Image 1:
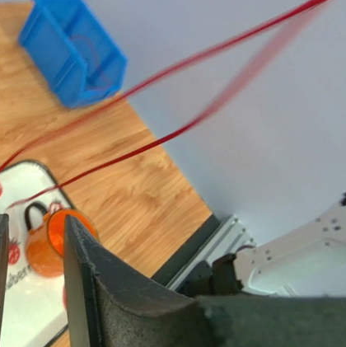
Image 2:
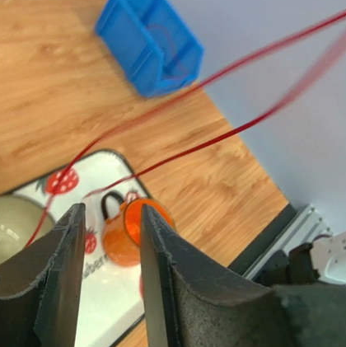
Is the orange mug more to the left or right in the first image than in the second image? left
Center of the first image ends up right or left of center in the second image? right
